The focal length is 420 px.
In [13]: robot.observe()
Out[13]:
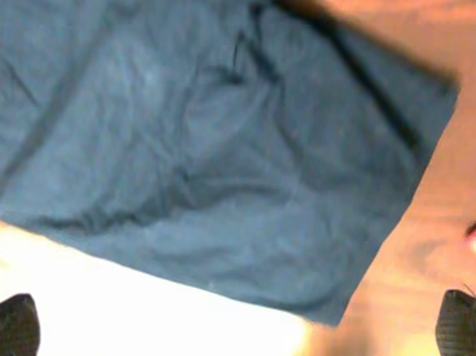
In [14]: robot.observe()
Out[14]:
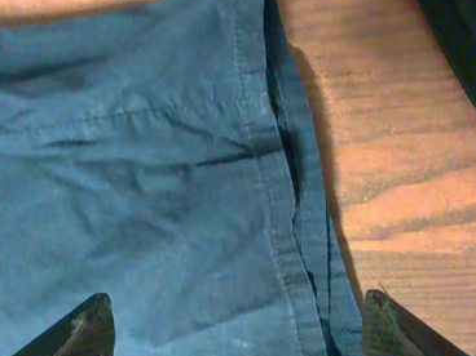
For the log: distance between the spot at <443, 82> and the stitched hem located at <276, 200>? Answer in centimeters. 10.2 cm
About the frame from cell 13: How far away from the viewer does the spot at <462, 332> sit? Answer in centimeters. 8.7 cm
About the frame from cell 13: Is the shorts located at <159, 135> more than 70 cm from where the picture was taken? no
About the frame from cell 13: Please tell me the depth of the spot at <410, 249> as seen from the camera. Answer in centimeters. 37.1 cm
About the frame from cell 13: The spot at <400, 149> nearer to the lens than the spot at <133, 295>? yes
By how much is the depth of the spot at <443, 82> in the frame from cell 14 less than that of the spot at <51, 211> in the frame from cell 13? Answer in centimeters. 18.5 cm
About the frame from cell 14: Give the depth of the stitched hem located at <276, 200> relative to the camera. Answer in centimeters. 22.3 cm
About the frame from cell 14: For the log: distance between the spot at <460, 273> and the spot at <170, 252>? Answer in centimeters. 15.4 cm
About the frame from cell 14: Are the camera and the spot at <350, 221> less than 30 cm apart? yes
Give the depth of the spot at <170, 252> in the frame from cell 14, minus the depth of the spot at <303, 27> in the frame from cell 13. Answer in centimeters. -8.8 cm
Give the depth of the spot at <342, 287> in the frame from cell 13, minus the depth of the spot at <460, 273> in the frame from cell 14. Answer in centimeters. 17.3 cm
